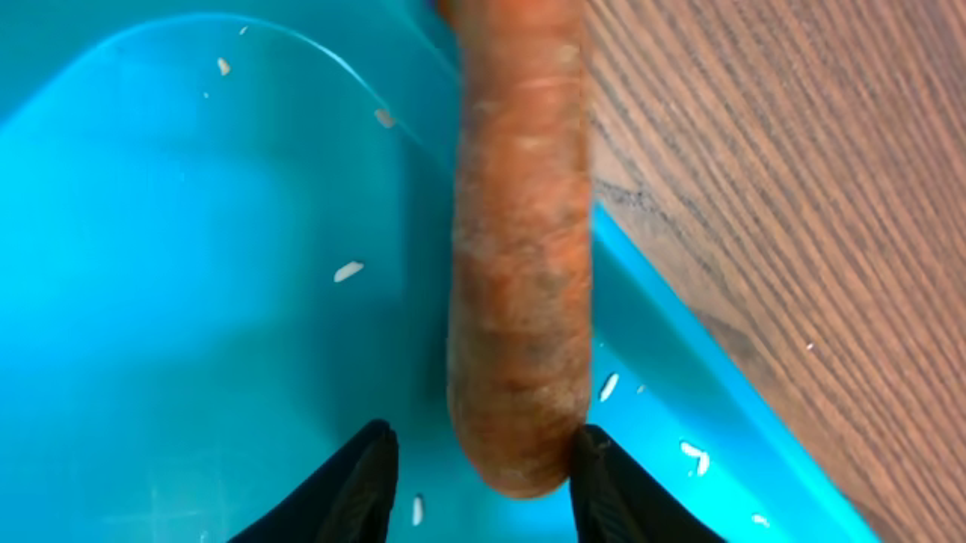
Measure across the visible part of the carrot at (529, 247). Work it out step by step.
Real size ≈ 2.4 cm
Endpoints: (453, 250), (591, 246)
Size in pixels = √((591 − 453)² + (250 − 246)²) = 138 px
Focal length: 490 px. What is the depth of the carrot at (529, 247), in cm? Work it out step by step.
Depth = focal length × real size ÷ size in pixels = 490 × 2.4 ÷ 138 = 8.5 cm
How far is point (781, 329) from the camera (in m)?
0.130
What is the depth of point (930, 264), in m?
0.137
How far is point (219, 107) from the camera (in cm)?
9.2
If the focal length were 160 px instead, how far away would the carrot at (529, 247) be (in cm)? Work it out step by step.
Depth = focal length × real size ÷ size in pixels = 160 × 2.4 ÷ 138 = 2.8 cm
